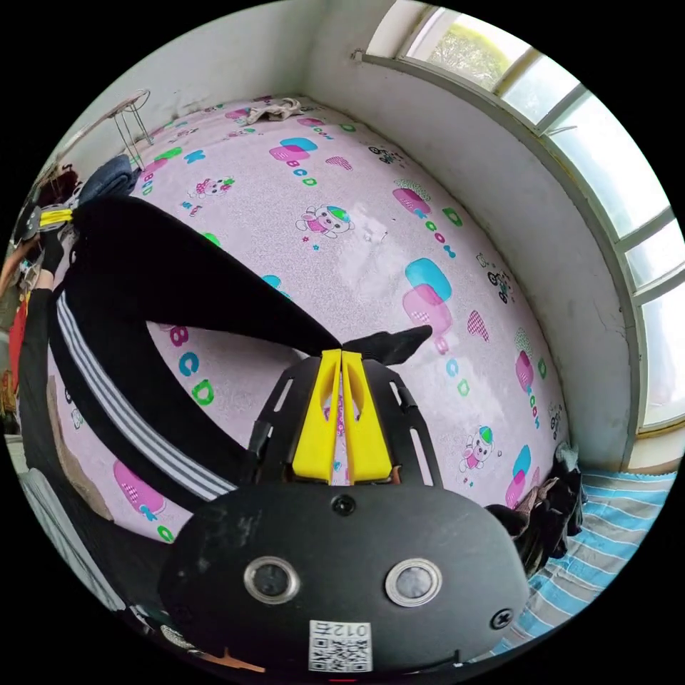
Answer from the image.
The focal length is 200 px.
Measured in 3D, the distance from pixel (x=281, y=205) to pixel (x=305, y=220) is 9.0 centimeters.
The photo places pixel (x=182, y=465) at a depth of 27.0 centimeters.
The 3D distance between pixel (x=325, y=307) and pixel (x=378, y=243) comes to 24.4 centimeters.
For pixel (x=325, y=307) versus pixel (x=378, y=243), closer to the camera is pixel (x=325, y=307).
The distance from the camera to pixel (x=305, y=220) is 44.3 centimeters.
